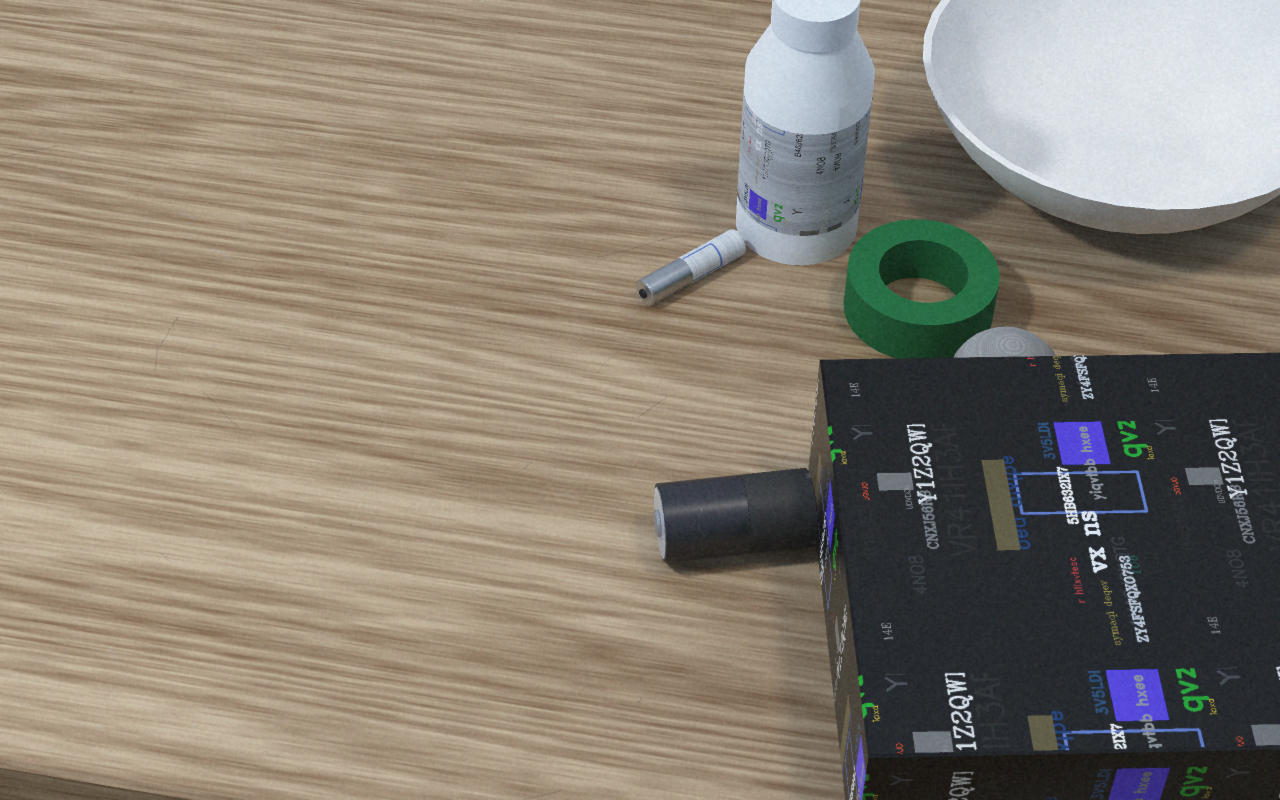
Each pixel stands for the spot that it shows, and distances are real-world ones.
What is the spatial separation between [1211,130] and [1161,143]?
2.2cm

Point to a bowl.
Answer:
(1115, 105)

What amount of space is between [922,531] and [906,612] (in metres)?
0.032

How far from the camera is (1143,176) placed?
0.889 m

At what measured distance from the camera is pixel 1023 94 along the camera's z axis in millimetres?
917

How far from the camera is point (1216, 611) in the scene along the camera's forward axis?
68.2 centimetres

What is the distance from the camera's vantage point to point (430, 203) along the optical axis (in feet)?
2.882

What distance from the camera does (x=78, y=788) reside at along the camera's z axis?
2.323 ft

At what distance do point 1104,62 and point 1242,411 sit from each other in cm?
23.6

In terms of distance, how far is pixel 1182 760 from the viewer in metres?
0.653

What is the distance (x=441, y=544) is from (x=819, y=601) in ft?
0.412

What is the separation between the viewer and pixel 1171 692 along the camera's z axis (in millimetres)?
663

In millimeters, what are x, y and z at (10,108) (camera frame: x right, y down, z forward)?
(-247, -114, 912)

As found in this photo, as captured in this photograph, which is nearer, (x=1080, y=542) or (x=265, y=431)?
(x=1080, y=542)

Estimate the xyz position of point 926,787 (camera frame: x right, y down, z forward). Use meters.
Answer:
(0.081, 0.110, 0.659)

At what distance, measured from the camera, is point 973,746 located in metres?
0.649

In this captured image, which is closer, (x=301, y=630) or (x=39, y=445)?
(x=301, y=630)
